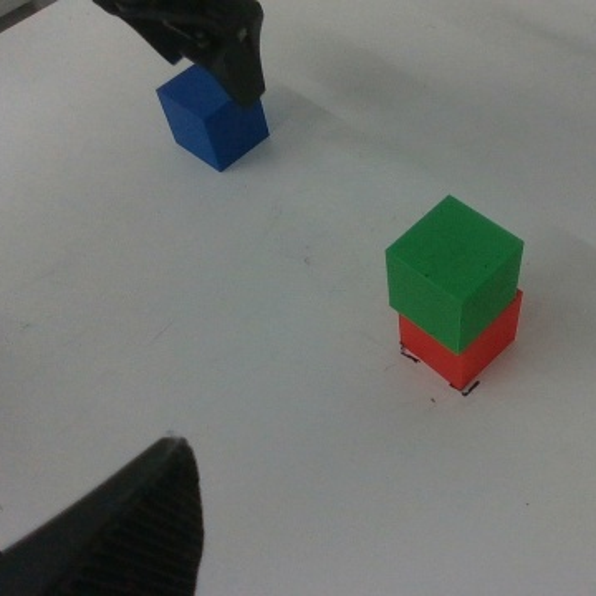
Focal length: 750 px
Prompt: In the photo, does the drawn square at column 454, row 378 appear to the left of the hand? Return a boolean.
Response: false

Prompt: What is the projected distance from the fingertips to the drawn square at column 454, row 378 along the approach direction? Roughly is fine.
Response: Around 0.29 metres forward.

